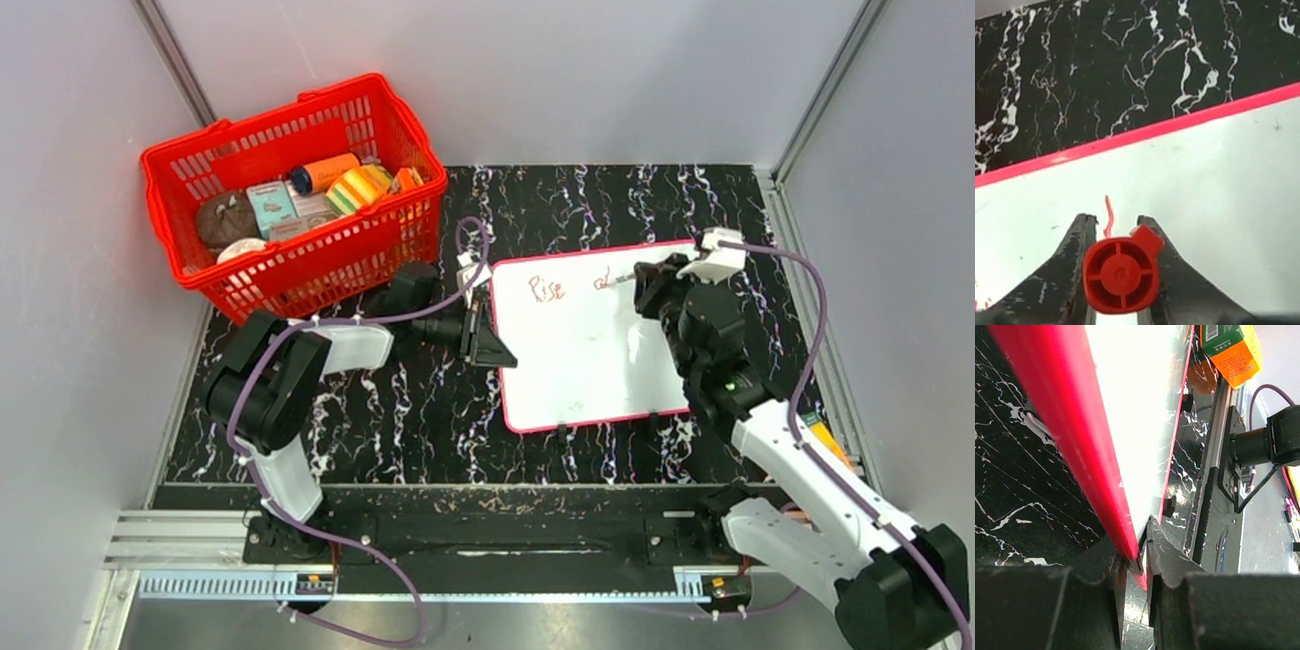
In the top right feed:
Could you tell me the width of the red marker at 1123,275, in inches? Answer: ~0.6 inches
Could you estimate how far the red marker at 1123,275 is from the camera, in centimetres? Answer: ~9.6 centimetres
